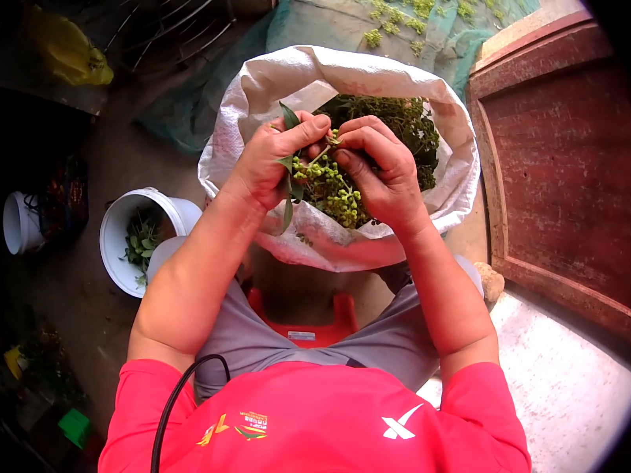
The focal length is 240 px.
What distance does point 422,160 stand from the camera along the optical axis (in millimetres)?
413

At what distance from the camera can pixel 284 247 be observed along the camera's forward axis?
32.3cm

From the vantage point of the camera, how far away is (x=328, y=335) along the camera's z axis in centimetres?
54.4

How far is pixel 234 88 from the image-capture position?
24.1 cm

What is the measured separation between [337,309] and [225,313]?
430 mm

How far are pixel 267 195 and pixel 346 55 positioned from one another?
21.1cm

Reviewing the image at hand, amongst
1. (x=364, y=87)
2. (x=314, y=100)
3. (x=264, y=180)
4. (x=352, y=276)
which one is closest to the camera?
(x=264, y=180)

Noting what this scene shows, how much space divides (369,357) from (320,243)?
0.744 feet

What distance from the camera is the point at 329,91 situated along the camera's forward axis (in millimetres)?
366

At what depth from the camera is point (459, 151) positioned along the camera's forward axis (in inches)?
11.71

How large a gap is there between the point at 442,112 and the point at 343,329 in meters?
0.522

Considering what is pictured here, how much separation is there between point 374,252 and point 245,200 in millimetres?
191

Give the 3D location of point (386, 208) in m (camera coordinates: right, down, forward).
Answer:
(0.071, -0.028, 0.234)

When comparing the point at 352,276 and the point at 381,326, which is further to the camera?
the point at 352,276

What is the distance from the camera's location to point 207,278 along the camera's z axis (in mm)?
231

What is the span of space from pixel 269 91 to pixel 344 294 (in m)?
0.631

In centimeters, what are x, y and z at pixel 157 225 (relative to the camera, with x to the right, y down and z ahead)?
(-40.2, -3.0, 52.1)

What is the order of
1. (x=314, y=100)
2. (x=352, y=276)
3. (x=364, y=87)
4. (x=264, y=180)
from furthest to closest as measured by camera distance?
(x=352, y=276)
(x=314, y=100)
(x=364, y=87)
(x=264, y=180)

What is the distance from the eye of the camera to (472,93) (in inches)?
24.10

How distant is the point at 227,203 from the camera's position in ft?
0.737

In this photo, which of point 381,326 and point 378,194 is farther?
point 381,326

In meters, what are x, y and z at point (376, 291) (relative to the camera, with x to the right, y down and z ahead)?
(0.213, 0.188, 0.801)
